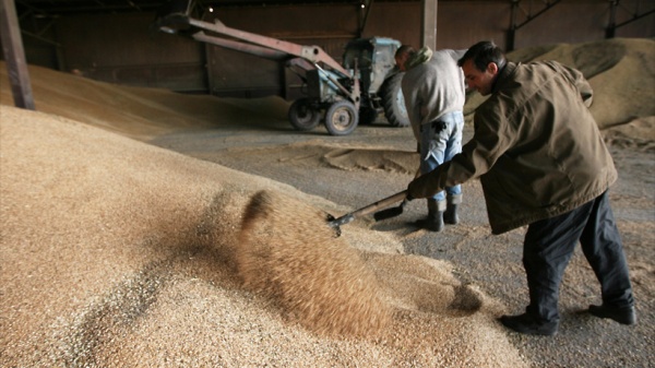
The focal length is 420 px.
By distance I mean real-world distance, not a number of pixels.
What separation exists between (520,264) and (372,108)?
6.71 metres

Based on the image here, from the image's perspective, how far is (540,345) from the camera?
1854 millimetres

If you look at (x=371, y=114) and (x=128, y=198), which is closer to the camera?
(x=128, y=198)

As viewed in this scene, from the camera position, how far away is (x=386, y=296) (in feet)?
7.11

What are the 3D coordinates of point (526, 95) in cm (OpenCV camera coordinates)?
(77, -34, 165)

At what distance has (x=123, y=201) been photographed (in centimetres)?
264

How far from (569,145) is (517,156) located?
0.64 ft

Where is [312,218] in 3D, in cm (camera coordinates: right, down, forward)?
(-7, 17, 206)

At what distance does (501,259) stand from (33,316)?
248 cm

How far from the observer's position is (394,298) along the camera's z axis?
85.1 inches

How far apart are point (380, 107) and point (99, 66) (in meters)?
9.66

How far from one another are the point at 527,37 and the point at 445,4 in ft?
9.14

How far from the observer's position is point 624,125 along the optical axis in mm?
6602

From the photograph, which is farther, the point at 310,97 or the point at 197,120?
the point at 197,120

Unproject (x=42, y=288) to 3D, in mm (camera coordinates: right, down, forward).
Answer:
(-1161, 426, 1726)

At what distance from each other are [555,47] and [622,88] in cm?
247

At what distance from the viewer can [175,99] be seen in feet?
36.6

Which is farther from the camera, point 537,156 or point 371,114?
point 371,114

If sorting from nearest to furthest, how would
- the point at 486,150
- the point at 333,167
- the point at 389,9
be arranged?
1. the point at 486,150
2. the point at 333,167
3. the point at 389,9

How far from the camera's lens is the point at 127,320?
161 cm

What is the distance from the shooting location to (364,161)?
5250mm

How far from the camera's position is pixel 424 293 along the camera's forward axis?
2.23m

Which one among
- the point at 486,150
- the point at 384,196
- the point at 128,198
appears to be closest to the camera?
the point at 486,150
